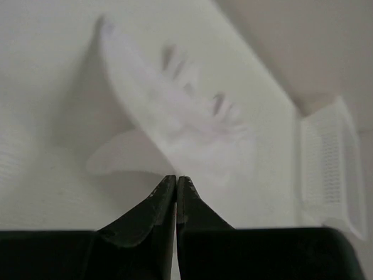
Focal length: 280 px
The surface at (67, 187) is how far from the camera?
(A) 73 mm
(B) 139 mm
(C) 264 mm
(C) 264 mm
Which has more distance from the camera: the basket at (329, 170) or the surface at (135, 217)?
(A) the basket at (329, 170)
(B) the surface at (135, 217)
(A) the basket at (329, 170)
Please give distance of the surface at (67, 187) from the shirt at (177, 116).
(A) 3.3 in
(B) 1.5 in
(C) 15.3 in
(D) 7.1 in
(D) 7.1 in
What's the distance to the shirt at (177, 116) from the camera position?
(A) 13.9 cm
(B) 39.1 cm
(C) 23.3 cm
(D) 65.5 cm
(B) 39.1 cm
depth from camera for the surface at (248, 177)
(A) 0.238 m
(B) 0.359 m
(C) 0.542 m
(C) 0.542 m
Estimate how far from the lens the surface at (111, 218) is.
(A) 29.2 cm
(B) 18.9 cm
(A) 29.2 cm
